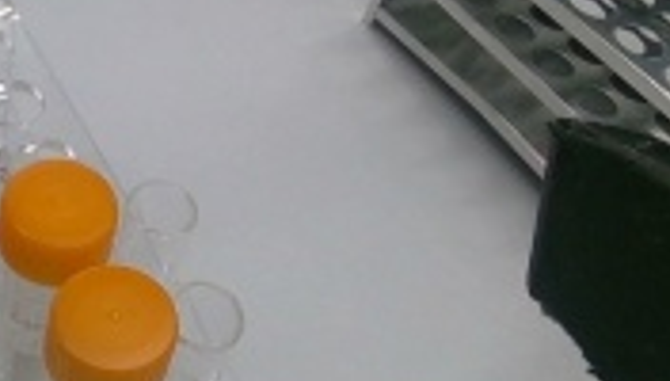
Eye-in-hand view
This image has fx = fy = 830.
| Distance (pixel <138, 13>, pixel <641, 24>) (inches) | 8.1 |
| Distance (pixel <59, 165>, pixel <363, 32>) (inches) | 11.3 |
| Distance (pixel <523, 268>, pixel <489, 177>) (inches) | 1.8 |
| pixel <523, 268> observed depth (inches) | 13.4 |
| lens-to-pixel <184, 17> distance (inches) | 14.9 |
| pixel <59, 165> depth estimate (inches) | 5.6 |
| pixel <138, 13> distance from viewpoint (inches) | 14.5 |
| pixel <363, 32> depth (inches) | 16.3 |
